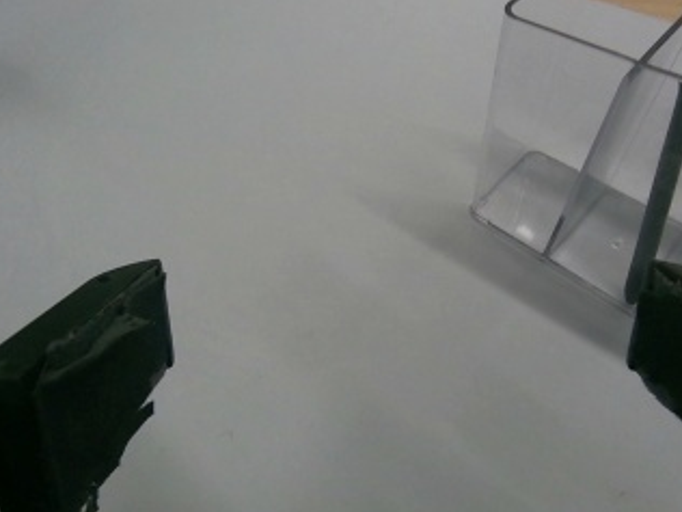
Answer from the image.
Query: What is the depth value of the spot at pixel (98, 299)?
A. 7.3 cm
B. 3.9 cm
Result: A
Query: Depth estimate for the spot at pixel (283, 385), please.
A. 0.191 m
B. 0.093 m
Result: A
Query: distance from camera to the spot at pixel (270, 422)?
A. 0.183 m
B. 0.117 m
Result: A
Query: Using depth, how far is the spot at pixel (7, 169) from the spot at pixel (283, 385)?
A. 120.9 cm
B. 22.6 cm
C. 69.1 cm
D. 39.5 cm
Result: B
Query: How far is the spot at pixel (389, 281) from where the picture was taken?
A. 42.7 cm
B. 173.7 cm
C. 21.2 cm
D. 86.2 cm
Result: C
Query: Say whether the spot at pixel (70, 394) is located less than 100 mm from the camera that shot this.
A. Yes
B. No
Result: A
